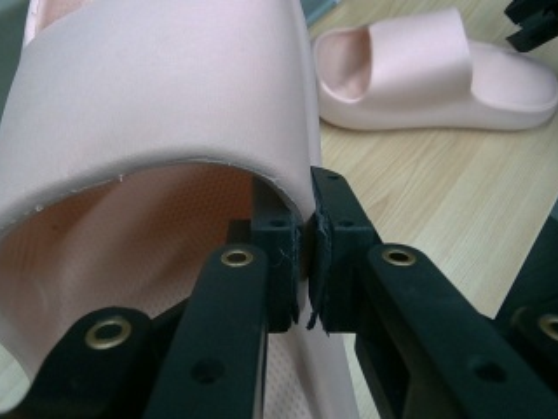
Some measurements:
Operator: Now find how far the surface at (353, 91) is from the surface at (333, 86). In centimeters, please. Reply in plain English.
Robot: Around 1.8 cm, point to point.
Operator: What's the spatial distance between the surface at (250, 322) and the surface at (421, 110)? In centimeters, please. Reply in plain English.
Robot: Roughly 32.7 cm in a straight line.
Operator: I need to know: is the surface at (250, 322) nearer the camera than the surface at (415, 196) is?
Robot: yep
